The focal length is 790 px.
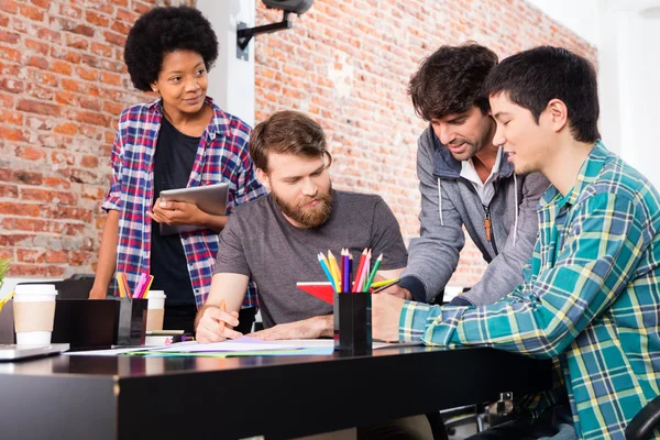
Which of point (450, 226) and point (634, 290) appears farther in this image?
point (450, 226)

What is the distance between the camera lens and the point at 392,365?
1.16 metres

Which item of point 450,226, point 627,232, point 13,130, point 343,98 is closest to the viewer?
point 627,232

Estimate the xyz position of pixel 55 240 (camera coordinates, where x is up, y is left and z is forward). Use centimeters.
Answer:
(-10, 135, 389)

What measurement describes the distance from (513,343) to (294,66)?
432cm

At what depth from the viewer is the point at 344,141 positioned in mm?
5895

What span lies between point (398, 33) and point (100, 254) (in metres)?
4.32

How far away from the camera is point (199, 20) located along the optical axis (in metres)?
2.93

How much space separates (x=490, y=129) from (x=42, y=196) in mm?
2488

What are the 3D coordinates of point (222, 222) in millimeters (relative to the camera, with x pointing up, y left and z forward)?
(-9, 349, 2576)

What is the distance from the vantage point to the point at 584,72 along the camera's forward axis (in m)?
1.68

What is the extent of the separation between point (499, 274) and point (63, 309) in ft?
3.24

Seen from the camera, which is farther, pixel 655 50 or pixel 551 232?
pixel 655 50

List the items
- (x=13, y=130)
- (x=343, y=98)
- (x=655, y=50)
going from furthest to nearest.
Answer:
(x=655, y=50)
(x=343, y=98)
(x=13, y=130)

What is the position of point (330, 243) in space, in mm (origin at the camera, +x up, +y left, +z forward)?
(-70, -2, 2348)

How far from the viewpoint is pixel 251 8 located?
4.76m

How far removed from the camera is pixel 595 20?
30.1 feet

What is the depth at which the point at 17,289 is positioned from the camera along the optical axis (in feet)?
4.71

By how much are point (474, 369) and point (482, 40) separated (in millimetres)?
6590

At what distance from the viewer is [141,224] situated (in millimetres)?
2721

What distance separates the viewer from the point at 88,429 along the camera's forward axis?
2.67 ft

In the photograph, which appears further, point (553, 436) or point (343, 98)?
point (343, 98)

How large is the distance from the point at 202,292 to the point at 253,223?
408 mm
